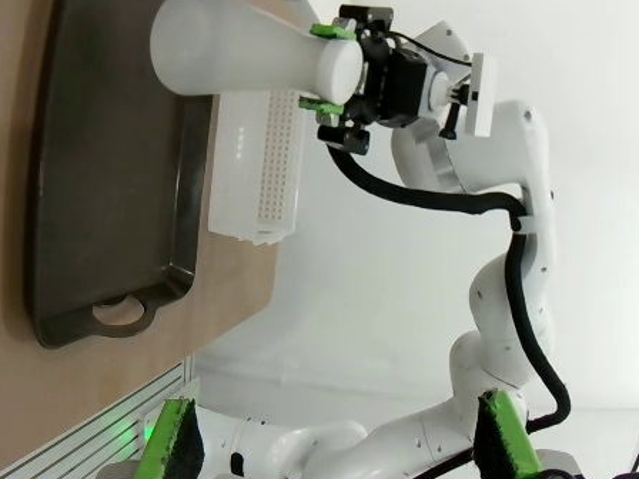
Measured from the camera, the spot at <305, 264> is 1.65 meters away.
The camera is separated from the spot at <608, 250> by 1.53 meters.
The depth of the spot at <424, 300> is 1.63 meters.
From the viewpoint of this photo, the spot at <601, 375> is 1.56 meters away.
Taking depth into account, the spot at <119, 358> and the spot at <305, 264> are 1.16 meters apart.
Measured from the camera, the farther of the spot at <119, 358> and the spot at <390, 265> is the spot at <390, 265>.
